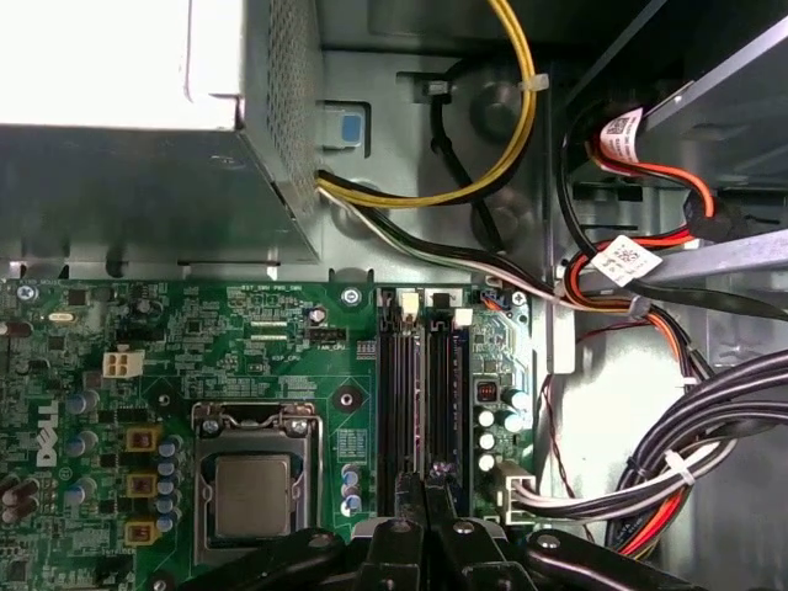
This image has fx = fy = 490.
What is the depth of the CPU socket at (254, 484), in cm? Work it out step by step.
Physical size ≈ 5.1 cm
Endpoints: (195, 484), (321, 484)
Size in pixels = 321 − 195 = 126 px
Distance from the camera = focal length × physical size ÷ size in pixels = 490 × 5.1 ÷ 126 = 19.8 cm
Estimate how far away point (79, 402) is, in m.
0.191
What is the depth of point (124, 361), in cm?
19.2
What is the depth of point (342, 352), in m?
0.208
